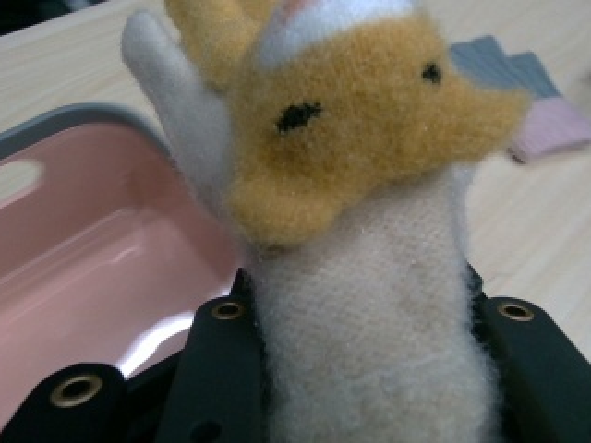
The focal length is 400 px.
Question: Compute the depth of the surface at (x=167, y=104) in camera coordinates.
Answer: roughly 9.7 cm

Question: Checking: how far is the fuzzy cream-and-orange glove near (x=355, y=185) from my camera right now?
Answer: roughly 6.5 cm

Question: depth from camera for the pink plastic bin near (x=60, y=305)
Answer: roughly 25.4 cm

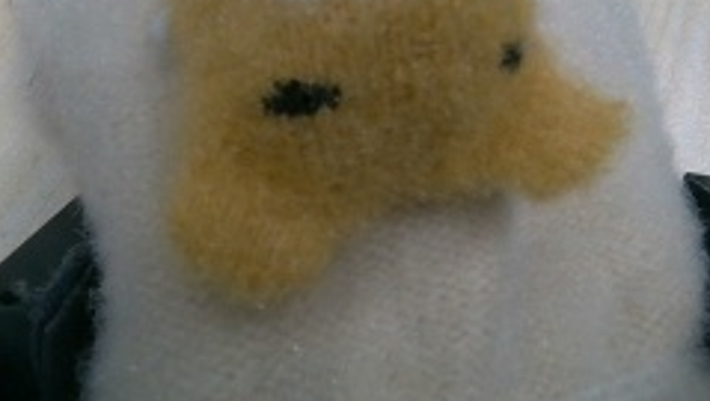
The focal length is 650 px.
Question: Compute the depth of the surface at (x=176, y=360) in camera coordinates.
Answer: roughly 6.0 cm

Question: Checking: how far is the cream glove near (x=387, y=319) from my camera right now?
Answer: roughly 5.7 cm

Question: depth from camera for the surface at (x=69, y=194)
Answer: roughly 11.0 cm

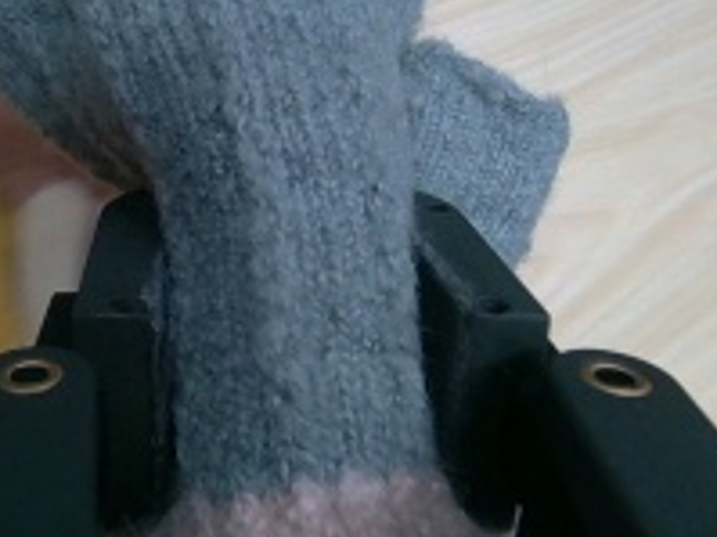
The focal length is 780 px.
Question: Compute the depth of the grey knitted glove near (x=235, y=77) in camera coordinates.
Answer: roughly 8.4 cm

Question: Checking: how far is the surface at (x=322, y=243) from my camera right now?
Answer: roughly 8.5 cm

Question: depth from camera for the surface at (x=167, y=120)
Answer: roughly 8.5 cm

